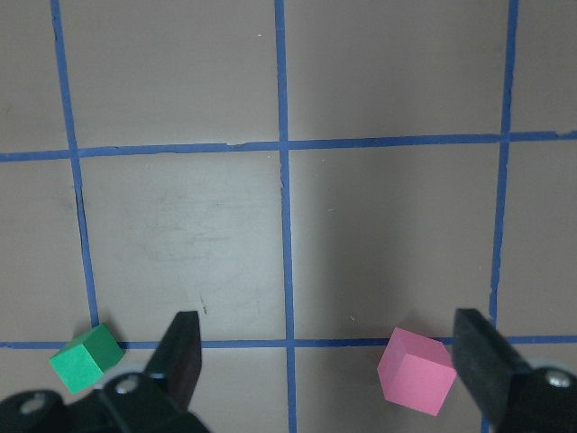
If the camera turned away from the pink cube near column 417, row 373 by mistake, from which edge of the view would the pink cube near column 417, row 373 leave, right or left?
Answer:
Right
Which direction, left or right as seen by the camera, moves the green cube near column 81, row 363 horizontally farther from the pink cube near column 417, row 373?
Answer:
Left
